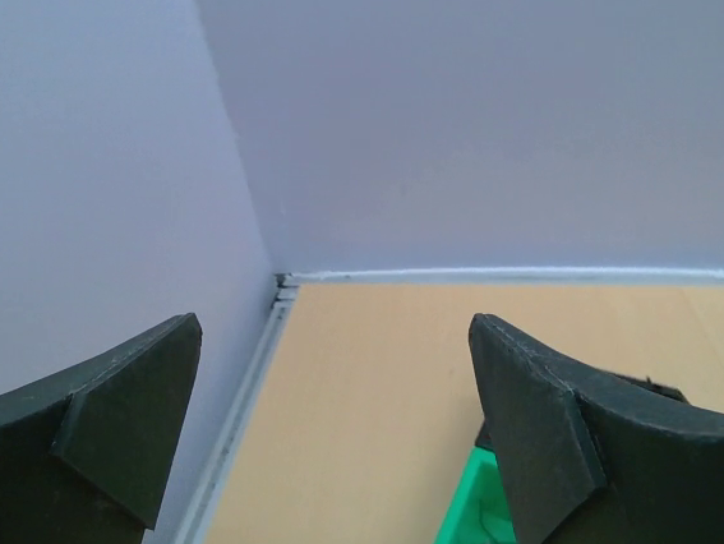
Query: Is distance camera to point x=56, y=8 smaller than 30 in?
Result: yes
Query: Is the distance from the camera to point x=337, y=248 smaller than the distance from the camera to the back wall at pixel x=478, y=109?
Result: no
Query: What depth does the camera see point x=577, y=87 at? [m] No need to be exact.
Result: 0.55 m, roughly.
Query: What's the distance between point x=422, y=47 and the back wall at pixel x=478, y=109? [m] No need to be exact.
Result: It's about 0.10 m.
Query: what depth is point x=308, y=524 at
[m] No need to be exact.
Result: Roughly 0.45 m from the viewpoint.
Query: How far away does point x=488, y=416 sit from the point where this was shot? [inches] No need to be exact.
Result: Roughly 5 in from the viewpoint.
